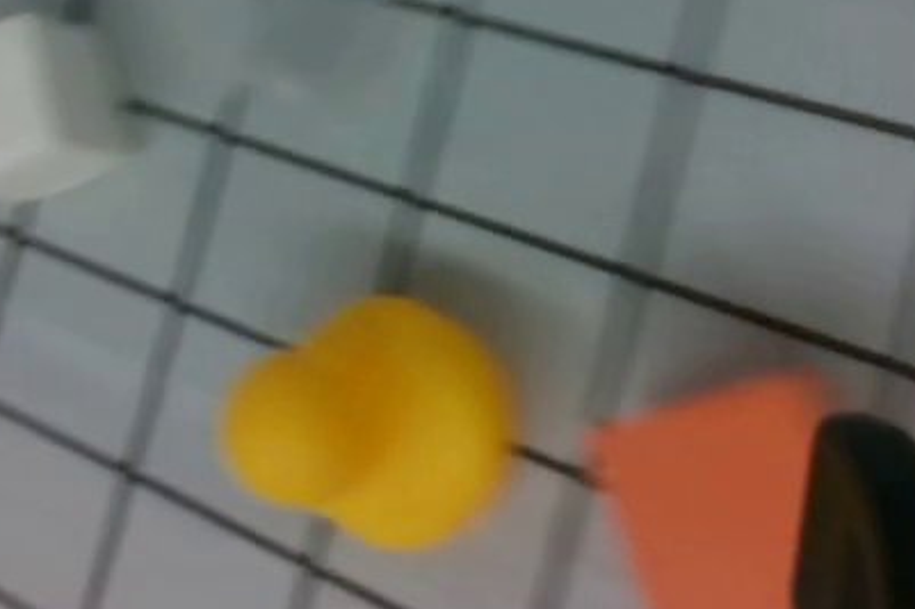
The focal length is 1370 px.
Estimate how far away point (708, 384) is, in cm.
27.4
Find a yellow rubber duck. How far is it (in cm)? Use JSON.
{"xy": [377, 425], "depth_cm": 26.2}
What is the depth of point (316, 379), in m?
0.265
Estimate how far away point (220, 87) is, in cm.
33.2
